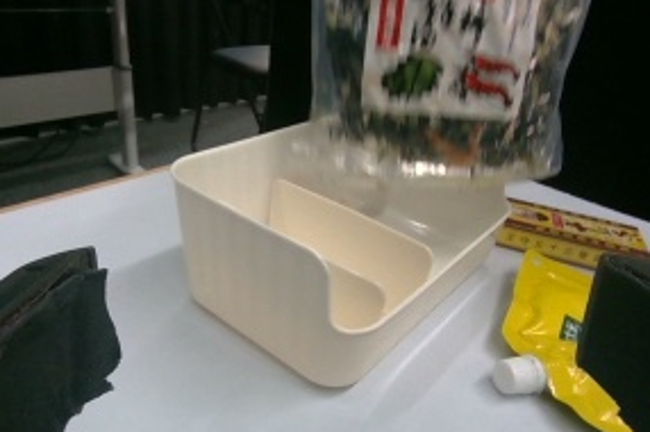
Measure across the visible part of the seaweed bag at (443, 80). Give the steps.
True size ≈ 15.3 cm
Endpoints: (314, 80), (562, 80)
Apparent size = 562 - 314 = 248 px
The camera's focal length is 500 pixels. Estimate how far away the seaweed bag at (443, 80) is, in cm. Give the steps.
Depth = focal length · true size / apparent size = 500 · 15.3 / 248 = 30.8 cm
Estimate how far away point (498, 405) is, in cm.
27.2
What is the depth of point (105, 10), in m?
1.843
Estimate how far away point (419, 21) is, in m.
0.281
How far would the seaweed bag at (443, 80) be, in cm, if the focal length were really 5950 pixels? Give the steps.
Depth = focal length · true size / apparent size = 5950 · 15.3 / 248 = 367.1 cm
